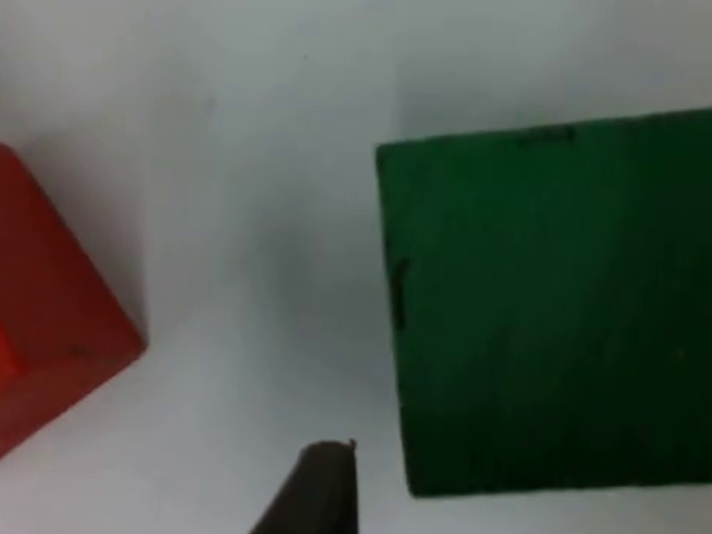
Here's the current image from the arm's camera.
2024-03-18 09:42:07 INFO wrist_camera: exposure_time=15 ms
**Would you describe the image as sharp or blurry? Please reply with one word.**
Blurry

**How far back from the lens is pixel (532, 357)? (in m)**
Around 0.121 m.

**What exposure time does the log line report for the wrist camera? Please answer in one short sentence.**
The reported exposure time is 15 ms.

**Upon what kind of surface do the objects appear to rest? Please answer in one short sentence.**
The objects appear to rest on a plain, pale surface.

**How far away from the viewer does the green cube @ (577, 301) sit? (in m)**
Maybe 0.120 m.

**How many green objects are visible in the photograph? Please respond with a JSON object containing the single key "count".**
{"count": 1}

